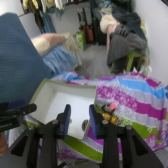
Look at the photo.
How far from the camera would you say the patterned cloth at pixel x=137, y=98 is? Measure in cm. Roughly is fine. About 33 cm.
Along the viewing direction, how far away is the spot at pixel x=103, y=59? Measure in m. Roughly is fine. About 1.22 m.
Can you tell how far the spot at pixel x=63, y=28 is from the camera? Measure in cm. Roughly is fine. About 189 cm.
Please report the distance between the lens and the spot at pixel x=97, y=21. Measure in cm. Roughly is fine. About 107 cm.
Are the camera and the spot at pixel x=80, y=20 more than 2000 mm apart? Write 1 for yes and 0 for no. 0
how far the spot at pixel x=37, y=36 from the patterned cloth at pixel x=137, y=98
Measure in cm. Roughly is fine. About 74 cm.
